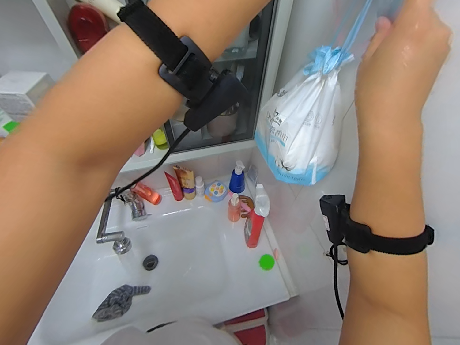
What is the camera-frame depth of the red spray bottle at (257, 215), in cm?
65.7
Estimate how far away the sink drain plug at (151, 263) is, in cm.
82.1
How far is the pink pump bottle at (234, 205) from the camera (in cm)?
75.2
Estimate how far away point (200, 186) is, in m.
0.798
